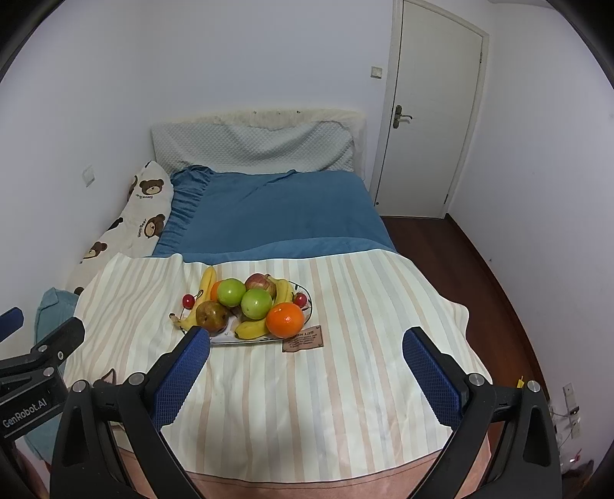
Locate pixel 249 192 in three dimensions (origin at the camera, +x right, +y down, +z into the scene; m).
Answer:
(-0.317, -0.380, 1.312)

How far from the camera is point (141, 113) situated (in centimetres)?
104.3

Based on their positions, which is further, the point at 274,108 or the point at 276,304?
the point at 274,108

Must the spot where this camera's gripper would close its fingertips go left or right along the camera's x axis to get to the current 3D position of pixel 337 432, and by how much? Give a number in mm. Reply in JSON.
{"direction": "right", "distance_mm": 45}

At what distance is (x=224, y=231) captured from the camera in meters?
1.078

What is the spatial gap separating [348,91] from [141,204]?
4.603ft

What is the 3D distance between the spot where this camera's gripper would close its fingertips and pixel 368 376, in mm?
266

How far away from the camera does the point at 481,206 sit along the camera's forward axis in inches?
56.86

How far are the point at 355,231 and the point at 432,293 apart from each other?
2.247ft

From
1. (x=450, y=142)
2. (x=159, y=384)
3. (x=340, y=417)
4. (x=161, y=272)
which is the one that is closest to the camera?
(x=159, y=384)

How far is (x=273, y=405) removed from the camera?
1.015ft

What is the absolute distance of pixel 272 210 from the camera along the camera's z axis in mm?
1200

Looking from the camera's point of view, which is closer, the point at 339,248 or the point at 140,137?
the point at 339,248

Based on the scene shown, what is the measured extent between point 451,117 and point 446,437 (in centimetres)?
190.8

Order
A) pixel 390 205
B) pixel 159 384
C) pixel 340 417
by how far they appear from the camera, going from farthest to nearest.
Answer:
1. pixel 390 205
2. pixel 340 417
3. pixel 159 384

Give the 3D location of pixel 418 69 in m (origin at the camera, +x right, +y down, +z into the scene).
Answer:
(0.752, -1.258, 1.062)

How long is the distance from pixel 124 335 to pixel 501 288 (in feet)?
6.597

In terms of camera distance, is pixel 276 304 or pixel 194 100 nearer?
pixel 276 304

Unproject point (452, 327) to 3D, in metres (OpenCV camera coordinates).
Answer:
(0.266, 0.124, 0.356)

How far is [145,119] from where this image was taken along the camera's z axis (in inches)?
43.61

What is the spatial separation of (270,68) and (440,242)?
5.859ft

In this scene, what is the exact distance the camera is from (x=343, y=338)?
15.13 inches

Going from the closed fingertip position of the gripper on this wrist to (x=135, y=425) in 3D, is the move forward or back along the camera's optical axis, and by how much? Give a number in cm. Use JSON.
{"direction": "back", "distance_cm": 8.8}

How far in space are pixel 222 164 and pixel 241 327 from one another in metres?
1.369

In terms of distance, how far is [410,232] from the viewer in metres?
1.801

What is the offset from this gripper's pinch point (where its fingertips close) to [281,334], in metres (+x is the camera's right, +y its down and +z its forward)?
(-0.039, 0.085, 0.241)

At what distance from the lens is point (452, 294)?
4.400 feet
